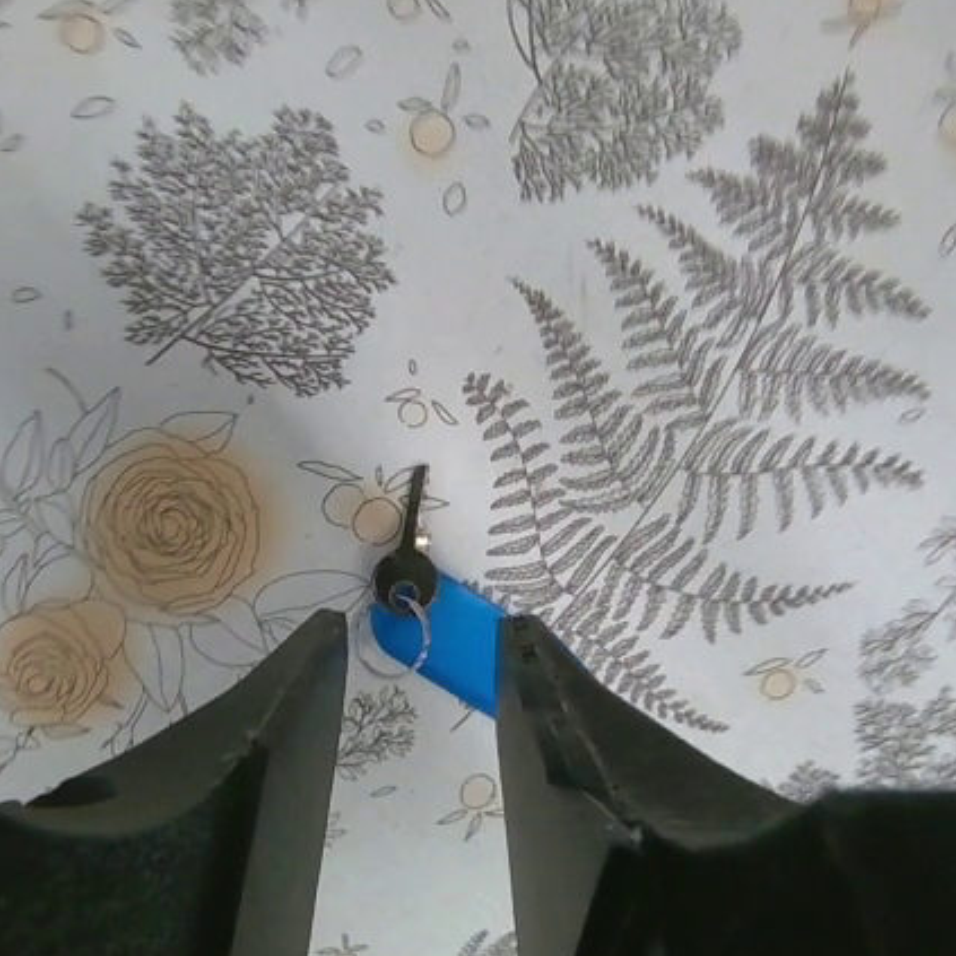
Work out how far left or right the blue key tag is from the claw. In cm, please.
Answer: Right 1.0cm
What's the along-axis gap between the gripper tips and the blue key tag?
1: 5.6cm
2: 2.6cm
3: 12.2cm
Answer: 2: 2.6cm
